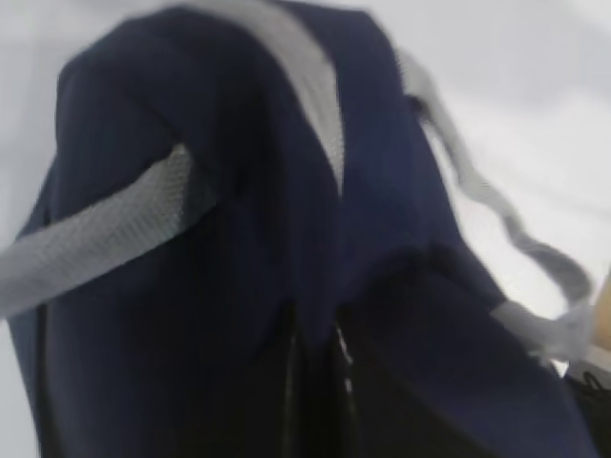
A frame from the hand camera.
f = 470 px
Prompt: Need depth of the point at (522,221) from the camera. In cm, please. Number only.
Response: 34.8

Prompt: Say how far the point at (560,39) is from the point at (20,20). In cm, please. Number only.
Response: 37.3

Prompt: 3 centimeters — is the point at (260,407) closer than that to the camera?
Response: no

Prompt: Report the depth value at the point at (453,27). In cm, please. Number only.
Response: 35.0

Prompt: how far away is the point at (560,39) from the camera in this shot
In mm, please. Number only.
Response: 370

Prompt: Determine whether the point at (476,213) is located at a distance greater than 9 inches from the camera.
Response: yes

